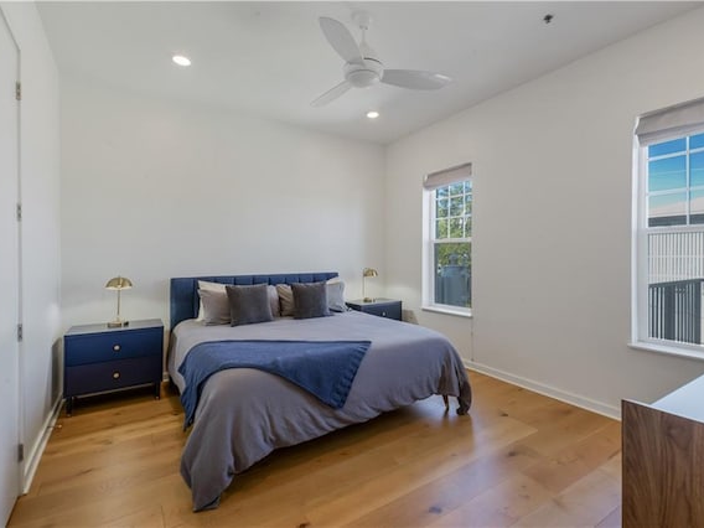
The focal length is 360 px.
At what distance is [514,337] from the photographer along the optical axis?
3501 mm

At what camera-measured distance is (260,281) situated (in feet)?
13.4

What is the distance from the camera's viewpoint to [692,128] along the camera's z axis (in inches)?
94.2

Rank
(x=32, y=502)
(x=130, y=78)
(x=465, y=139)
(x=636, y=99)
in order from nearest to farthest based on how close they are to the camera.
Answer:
(x=32, y=502) → (x=636, y=99) → (x=130, y=78) → (x=465, y=139)

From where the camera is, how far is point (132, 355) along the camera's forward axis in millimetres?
3125

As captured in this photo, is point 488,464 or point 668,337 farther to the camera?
point 668,337

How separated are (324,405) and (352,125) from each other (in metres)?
3.34

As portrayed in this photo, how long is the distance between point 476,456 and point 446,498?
0.47m

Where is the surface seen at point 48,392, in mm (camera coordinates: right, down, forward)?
(-2288, 969, 2798)

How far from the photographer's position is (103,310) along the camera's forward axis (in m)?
3.42

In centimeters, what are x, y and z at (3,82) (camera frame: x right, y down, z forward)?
(-166, -87, 177)

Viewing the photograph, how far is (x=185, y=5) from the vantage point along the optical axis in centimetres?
232

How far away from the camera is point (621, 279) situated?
8.88 feet

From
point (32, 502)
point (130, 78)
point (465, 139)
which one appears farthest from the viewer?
point (465, 139)

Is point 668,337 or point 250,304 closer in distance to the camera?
point 668,337

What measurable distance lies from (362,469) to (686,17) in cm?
356

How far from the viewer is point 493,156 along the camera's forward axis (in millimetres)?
3653

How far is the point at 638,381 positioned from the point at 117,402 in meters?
4.17

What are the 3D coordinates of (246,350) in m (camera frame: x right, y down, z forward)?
(-0.70, 0.57, 2.41)

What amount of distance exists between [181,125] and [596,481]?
4.42 meters

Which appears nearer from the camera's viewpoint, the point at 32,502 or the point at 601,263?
the point at 32,502

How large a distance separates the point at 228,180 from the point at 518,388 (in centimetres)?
364

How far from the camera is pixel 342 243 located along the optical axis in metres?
4.82
